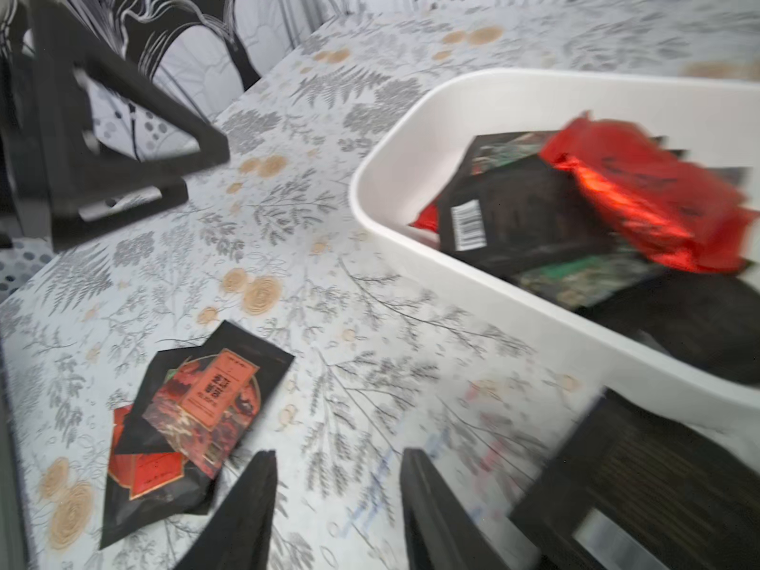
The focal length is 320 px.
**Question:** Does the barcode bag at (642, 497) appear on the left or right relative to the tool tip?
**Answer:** right

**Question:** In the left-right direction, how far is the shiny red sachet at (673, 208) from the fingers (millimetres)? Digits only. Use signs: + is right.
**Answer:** +152

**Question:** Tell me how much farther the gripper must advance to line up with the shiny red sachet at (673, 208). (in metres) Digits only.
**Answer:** 0.08

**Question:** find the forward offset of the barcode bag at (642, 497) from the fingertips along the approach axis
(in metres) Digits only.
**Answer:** 0.02

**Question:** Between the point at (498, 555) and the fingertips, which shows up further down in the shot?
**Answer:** the point at (498, 555)

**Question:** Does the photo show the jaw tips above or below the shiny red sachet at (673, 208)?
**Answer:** below

